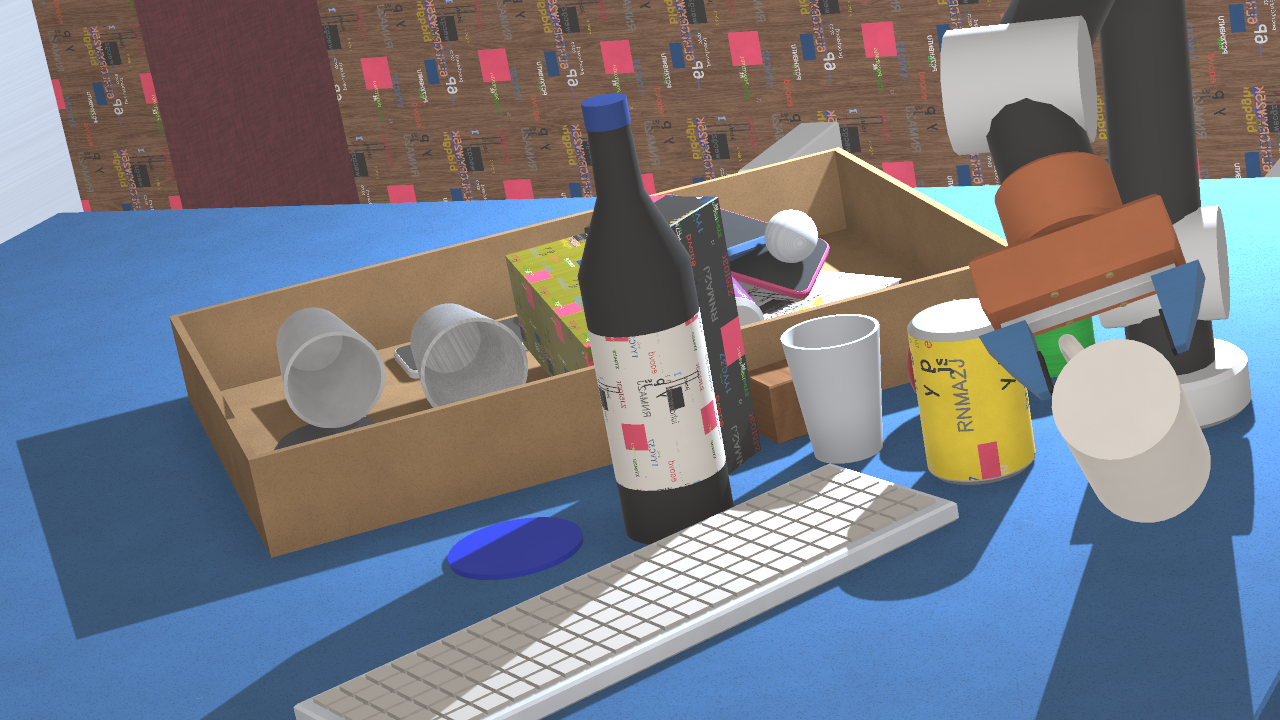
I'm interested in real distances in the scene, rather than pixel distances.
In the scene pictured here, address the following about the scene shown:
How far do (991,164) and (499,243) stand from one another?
3.341 metres

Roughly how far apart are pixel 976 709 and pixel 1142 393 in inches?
7.95

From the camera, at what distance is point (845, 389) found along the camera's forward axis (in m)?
1.979

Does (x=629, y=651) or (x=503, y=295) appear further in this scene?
(x=503, y=295)

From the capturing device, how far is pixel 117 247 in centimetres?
289.8

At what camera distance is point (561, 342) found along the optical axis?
7.070 ft

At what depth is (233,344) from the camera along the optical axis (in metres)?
2.382

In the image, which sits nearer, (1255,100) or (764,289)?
(764,289)

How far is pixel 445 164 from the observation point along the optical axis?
6.173 m

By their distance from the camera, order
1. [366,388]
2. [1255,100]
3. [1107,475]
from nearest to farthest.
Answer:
[1107,475], [366,388], [1255,100]

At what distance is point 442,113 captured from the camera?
6128 millimetres

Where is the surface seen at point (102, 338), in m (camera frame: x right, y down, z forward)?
(-0.490, -0.020, 2.604)

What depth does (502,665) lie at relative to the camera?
1.744 m

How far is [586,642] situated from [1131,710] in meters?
0.350

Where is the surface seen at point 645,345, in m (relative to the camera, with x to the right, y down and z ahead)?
(0.004, -0.010, 1.873)

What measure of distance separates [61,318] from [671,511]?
3.189ft

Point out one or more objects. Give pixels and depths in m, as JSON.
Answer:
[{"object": "cup", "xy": [465, 354], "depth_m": 2.281}, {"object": "can", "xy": [967, 398], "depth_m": 1.902}]

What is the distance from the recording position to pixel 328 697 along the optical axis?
1744 millimetres
